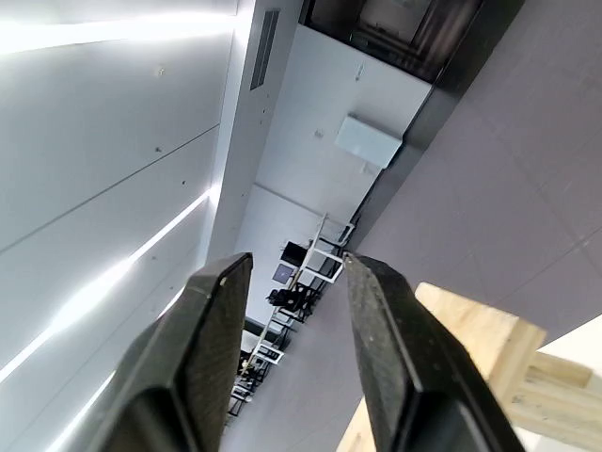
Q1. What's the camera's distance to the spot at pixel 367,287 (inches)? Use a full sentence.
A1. The estimated depth of the spot at pixel 367,287 from the camera is 3.0 inches.

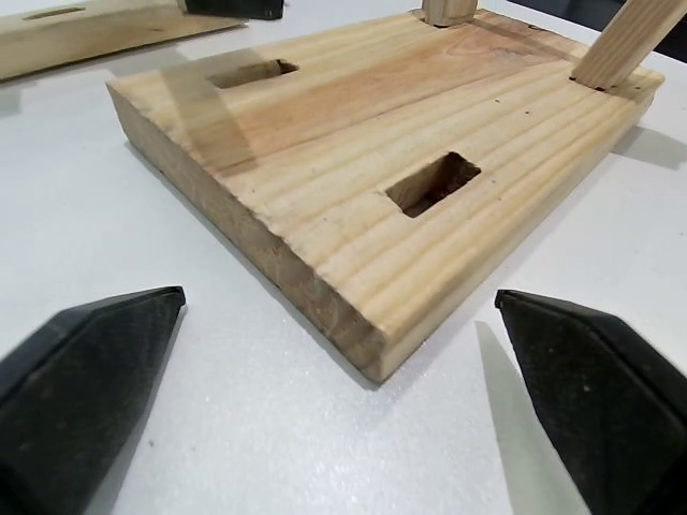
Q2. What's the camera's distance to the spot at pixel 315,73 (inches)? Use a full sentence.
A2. The estimated depth of the spot at pixel 315,73 from the camera is 6.0 inches.

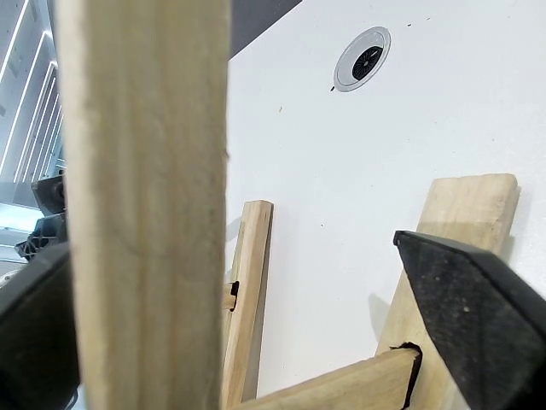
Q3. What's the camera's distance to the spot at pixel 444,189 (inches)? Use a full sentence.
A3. The estimated depth of the spot at pixel 444,189 from the camera is 5.7 inches.

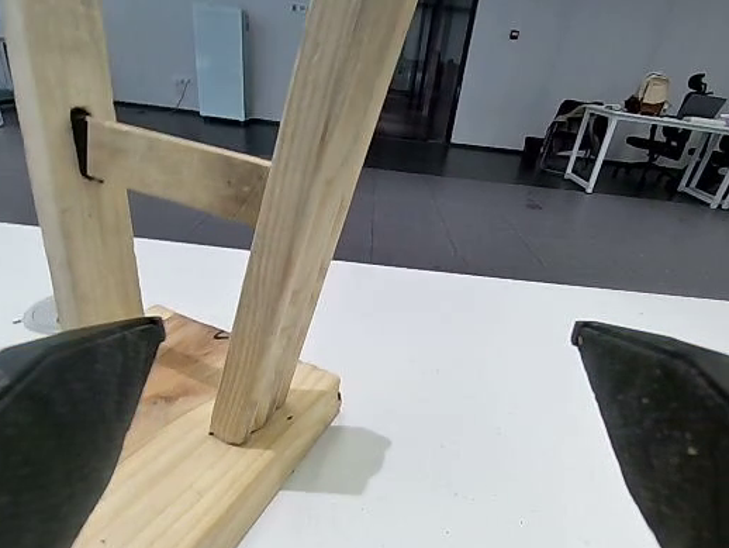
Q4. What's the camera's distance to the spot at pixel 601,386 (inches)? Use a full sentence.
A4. The estimated depth of the spot at pixel 601,386 from the camera is 3.3 inches.

